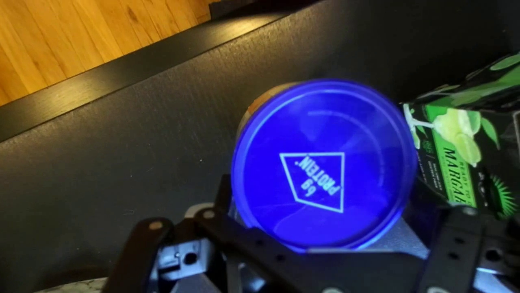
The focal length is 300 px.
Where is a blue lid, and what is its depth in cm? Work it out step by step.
Pixel: (323, 167)
Edge pixels: (232, 167), (416, 161)
Apparent span = sqrt((416 - 232)^2 + (167 - 161)^2) = 184 px
Physical span ≈ 8.6 cm
Depth = focal length * physical span / apparent span = 300 * 8.6 / 184 = 14.0 cm
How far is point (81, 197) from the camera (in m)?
0.264
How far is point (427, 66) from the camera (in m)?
0.260
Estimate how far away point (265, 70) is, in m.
0.253
